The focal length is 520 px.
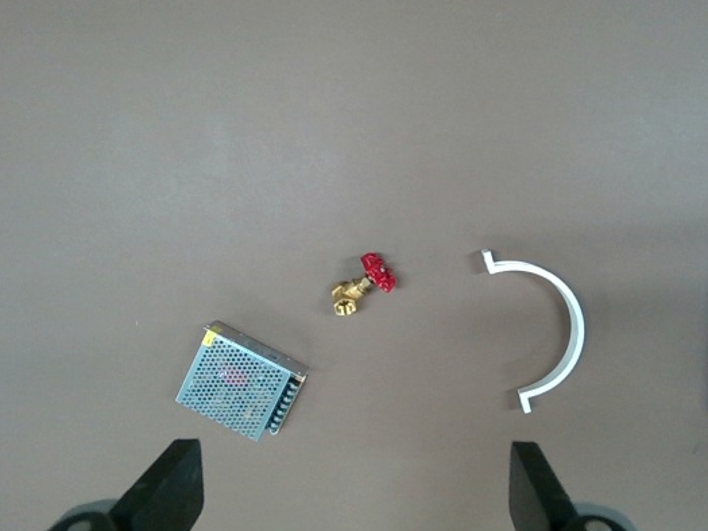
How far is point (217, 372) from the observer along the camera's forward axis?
0.626 m

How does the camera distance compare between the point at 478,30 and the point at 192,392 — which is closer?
the point at 478,30

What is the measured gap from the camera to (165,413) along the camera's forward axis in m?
0.672

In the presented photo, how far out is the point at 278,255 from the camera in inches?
24.87

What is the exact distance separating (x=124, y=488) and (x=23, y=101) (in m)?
0.495

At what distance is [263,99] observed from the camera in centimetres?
61.0

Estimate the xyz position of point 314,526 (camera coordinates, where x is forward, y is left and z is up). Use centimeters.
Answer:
(67.1, 5.0, -33.7)

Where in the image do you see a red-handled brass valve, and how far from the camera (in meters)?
(364, 283), 0.595 meters

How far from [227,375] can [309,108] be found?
326mm

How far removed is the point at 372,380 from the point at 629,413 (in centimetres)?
31.5

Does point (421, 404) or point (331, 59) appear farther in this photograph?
point (421, 404)

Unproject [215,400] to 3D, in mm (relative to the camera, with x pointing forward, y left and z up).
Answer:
(636, 166, -163)

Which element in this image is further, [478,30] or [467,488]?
[467,488]

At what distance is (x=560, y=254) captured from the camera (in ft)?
1.957

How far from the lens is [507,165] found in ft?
1.937

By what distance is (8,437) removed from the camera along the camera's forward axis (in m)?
0.699

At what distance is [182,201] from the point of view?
63.5 cm

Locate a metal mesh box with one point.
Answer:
(240, 383)

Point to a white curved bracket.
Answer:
(577, 332)

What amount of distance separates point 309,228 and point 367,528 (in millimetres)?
391
